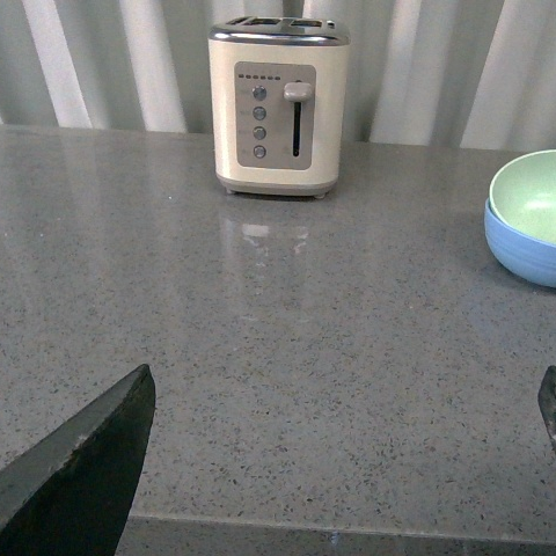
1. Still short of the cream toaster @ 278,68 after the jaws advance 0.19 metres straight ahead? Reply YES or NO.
YES.
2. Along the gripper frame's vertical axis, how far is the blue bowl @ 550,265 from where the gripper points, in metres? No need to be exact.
0.10 down
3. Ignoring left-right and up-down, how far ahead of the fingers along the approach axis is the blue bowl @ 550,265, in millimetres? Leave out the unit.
254
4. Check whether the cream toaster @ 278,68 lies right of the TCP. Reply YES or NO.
NO.
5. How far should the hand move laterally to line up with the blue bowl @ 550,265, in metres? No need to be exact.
0.20 right
